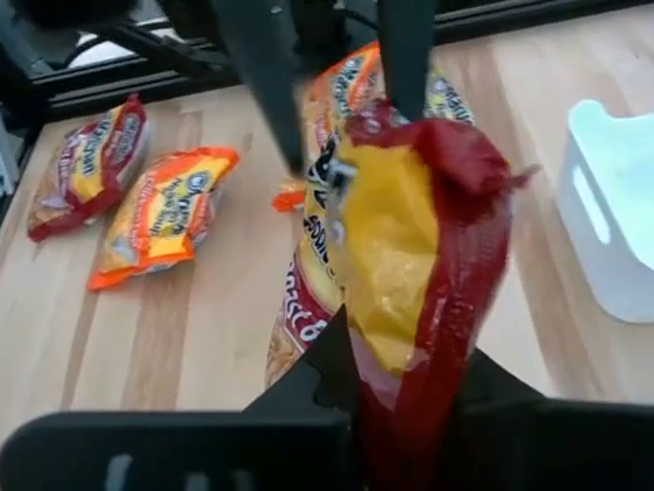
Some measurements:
> How far away from the viewer does the point at (x=243, y=363) sit? (Unit: centimeters) Roughly is fine.
33 cm.
> Give me the depth of the point at (x=574, y=392). (Unit: centimeters) Roughly is fine.
28 cm.
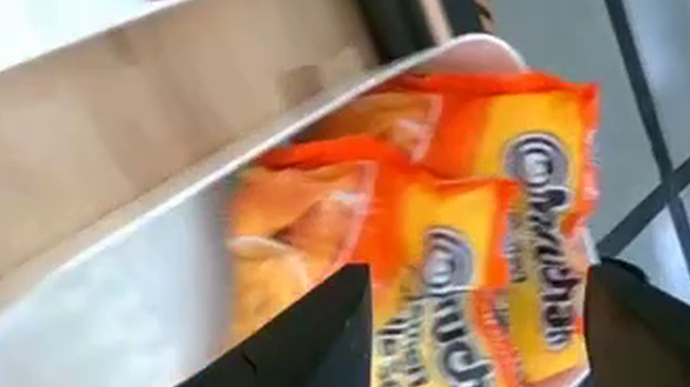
> How far away from the viewer does the point at (x=453, y=146) sit? (Unit: centimeters) Roughly is fine.
23 cm.
> Give me the depth of the point at (x=388, y=9). (Unit: centimeters) Roughly is fine.
28 cm.
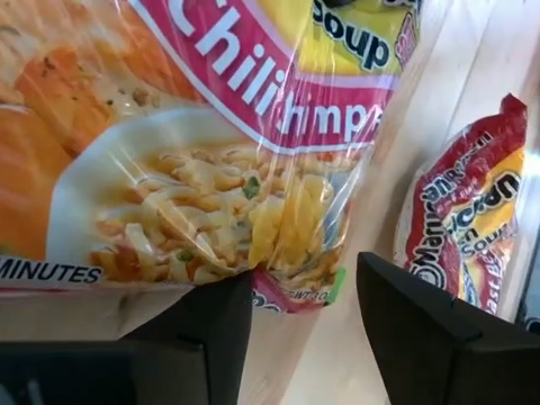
> How far away from the viewer does the point at (x=105, y=23) sit? (Unit: centimeters) Roughly is fine.
7 cm.
> Give me the depth of the point at (x=385, y=32). (Unit: centimeters) Roughly is fine.
10 cm.
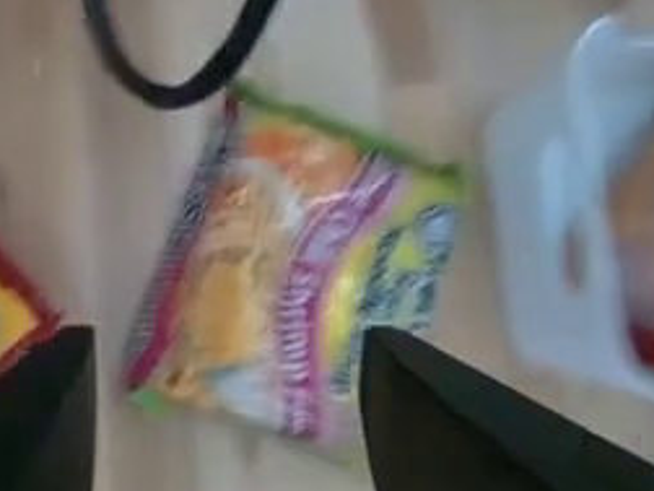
> How far away from the viewer does the point at (x=128, y=409) sit? (Unit: centimeters) Roughly is fine.
33 cm.
> Give me the depth of the point at (x=232, y=167). (Unit: centimeters) Roughly is fine.
33 cm.
